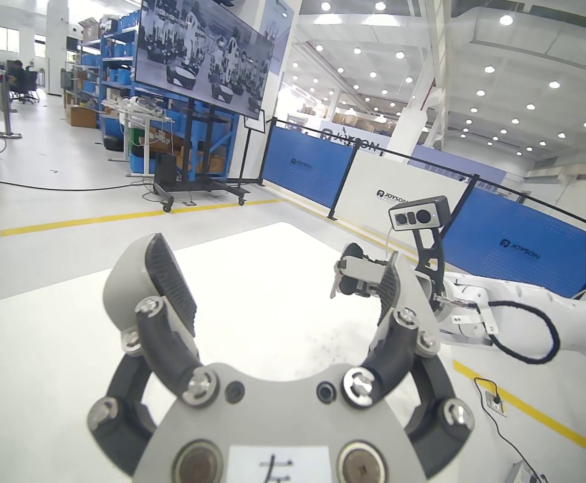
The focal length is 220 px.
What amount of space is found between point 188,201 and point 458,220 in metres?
3.07

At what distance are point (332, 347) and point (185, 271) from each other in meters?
0.31

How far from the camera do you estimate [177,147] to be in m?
2.83

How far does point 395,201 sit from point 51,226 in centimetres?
336.5

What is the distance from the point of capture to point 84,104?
14.946 ft

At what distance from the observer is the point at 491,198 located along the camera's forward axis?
222.6 cm

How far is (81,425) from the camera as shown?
0.19 metres

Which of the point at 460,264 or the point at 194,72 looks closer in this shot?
the point at 194,72

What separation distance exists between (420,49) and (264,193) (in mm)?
4206

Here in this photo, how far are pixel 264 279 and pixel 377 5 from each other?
5.58m

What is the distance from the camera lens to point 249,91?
7.708 ft

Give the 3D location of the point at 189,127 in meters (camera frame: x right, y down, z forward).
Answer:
(-0.968, -1.146, 2.165)

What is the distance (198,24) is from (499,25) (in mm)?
4394

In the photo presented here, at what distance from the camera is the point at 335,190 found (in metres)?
3.17

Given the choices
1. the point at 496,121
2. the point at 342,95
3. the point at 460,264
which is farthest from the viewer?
the point at 342,95

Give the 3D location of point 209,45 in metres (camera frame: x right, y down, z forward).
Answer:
(-0.662, -1.717, 1.826)

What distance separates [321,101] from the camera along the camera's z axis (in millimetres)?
6287

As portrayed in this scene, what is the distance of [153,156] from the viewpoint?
9.171 feet

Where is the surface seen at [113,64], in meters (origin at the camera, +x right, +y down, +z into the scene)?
(-3.268, -3.357, 3.822)

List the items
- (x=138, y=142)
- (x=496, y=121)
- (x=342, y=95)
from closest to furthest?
(x=138, y=142), (x=496, y=121), (x=342, y=95)

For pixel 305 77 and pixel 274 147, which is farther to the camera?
pixel 305 77

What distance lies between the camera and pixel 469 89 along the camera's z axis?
4.42 metres

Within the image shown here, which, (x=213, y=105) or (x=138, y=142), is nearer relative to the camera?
(x=213, y=105)
